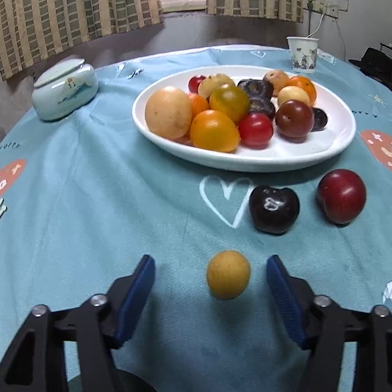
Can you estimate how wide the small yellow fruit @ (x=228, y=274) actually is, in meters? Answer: roughly 0.025 m
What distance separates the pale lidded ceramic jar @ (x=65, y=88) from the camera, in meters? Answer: roughly 0.262 m
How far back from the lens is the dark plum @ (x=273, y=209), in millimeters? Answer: roughly 135 mm
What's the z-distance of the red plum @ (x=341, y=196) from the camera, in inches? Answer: roughly 5.1 in
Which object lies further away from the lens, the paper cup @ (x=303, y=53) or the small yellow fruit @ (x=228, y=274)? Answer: the paper cup
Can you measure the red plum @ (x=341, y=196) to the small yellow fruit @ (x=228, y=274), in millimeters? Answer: roughly 93 mm
